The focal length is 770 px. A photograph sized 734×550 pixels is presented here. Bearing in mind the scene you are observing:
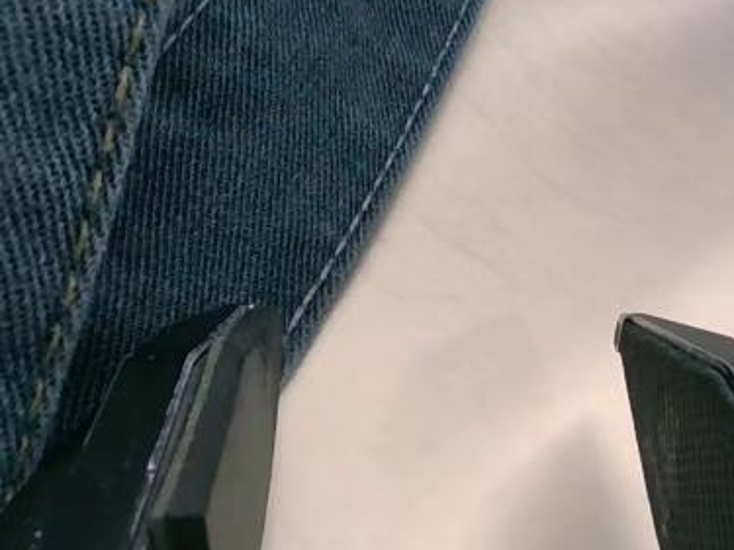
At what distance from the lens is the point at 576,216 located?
0.433 ft

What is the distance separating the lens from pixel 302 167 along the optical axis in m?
0.114

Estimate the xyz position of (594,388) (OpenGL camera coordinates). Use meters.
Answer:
(0.034, -0.017, -0.115)

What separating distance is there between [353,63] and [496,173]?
0.097 feet

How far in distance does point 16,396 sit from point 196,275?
0.033 meters

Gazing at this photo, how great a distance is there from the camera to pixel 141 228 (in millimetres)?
98

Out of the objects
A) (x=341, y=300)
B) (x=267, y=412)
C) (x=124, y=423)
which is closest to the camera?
(x=124, y=423)

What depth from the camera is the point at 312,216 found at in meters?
0.111

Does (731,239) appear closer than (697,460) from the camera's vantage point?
No

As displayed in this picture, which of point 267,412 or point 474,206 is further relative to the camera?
point 474,206

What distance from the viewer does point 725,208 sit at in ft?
0.486

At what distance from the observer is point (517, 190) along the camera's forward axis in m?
0.130

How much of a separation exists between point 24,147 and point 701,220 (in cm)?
11.9

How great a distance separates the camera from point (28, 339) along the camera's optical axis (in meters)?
0.072

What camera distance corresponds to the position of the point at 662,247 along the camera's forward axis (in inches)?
5.37

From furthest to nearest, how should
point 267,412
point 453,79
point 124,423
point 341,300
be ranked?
point 453,79 > point 341,300 > point 267,412 > point 124,423

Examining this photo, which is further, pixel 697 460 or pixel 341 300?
pixel 341 300

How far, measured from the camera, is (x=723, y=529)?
0.068 meters

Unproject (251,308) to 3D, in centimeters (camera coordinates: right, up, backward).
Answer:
(-1.2, -0.4, -8.1)

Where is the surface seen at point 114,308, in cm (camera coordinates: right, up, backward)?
(-3.0, -0.4, -9.3)

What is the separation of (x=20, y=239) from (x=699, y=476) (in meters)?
0.068

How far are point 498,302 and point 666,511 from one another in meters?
0.042
